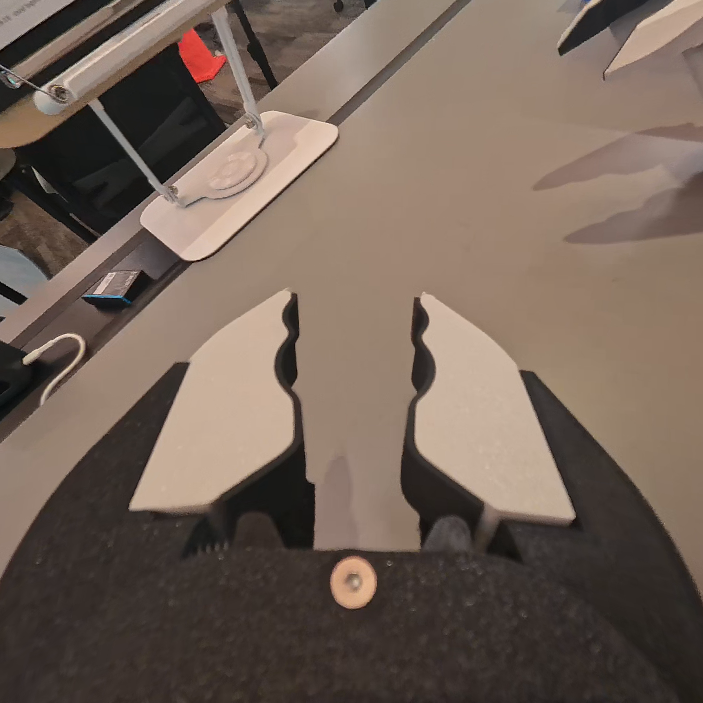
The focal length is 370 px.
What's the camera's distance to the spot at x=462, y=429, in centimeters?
7.7cm
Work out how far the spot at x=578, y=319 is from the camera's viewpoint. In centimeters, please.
22.3cm
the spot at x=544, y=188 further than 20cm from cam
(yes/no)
yes
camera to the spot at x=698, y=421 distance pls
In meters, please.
0.182m
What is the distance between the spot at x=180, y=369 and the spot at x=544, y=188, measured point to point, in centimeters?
29.7cm
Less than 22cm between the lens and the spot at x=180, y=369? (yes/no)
yes
